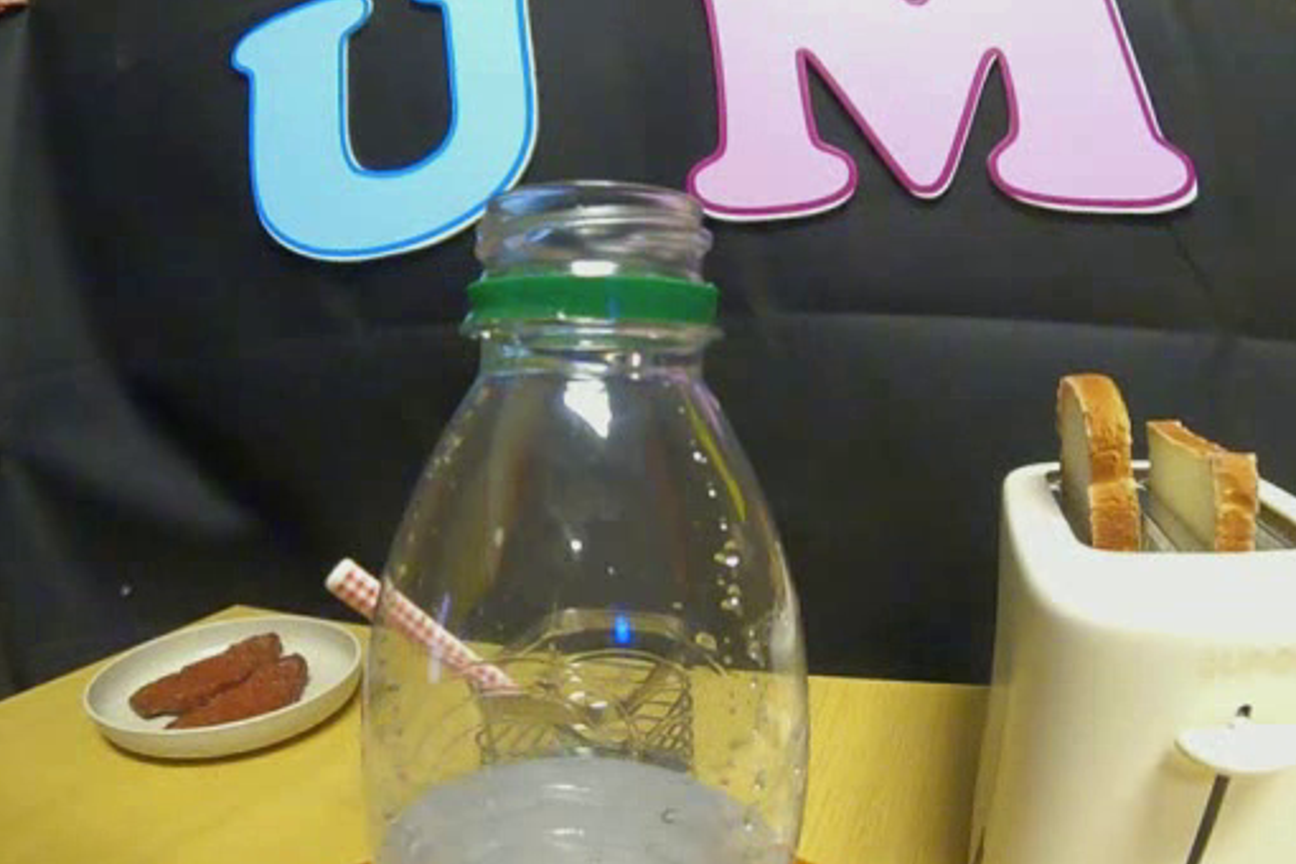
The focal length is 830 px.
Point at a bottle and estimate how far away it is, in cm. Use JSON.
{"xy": [580, 771], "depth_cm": 9.2}
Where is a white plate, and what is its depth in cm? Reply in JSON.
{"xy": [311, 636], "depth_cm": 57.9}
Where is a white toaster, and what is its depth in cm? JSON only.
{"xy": [1190, 661], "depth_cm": 15.5}
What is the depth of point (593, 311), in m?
0.09
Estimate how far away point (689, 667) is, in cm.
9.3
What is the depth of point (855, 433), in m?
0.50
